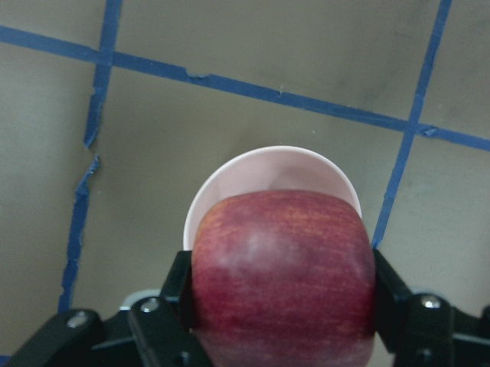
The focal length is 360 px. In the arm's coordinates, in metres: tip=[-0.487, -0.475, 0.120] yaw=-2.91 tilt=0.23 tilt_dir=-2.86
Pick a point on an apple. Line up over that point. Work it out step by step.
Apple: pixel (283, 263)
Going straight down, the gripper lands at: (277, 268)
Gap right in the image ≈ -0.006 m
Gap up in the image ≈ 0.016 m
Image right, in the arm's axes = (cos(yaw), sin(yaw)) = (cos(-2.91), sin(-2.91)) = (-0.973, -0.230)
Image up, in the arm's axes = (-sin(yaw), cos(yaw)) = (0.230, -0.973)
Move = gap right · image right + gap up · image up = -0.006 · (-0.973, -0.230) + 0.016 · (0.230, -0.973) = (0.010, -0.014) m
Goal = tip + move = (-0.487, -0.475) + (0.010, -0.014) = (-0.477, -0.489) m
Length of the move = √(0.010² + (-0.014)²) = 0.017 m
Lined up before the move (within 0.02 m)? 0.017 < 0.02, so yes
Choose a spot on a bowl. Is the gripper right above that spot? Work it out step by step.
Bowl: pixel (229, 184)
Going straight down, the gripper lands at: (277, 268)
Gap right in the image ≈ -0.008 m
Gap up in the image ≈ 0.020 m
Image right, in the arm's axes = (cos(yaw), sin(yaw)) = (cos(-2.91), sin(-2.91)) = (-0.973, -0.230)
Image up, in the arm's axes = (-sin(yaw), cos(yaw)) = (0.230, -0.973)
Move = gap right · image right + gap up · image up = -0.008 · (-0.973, -0.230) + 0.020 · (0.230, -0.973) = (0.012, -0.018) m
Goal = tip + move = (-0.487, -0.475) + (0.012, -0.018) = (-0.475, -0.493) m
Length of the move = √(0.012² + (-0.018)²) = 0.022 m
Lined up (within 0.02 m)? 0.022 ≥ 0.02, so no
